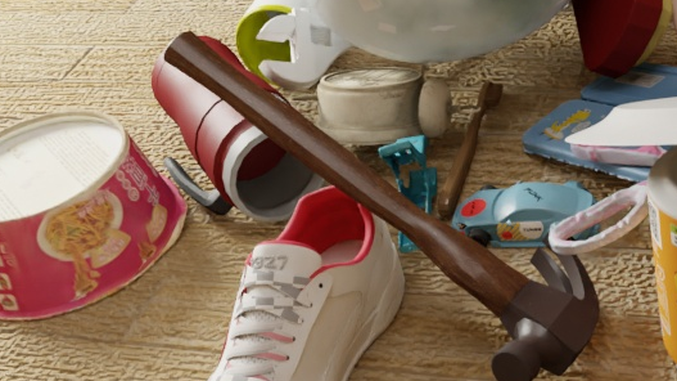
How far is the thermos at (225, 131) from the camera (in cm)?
92.7
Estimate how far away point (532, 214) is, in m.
0.809
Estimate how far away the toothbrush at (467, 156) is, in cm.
90.8
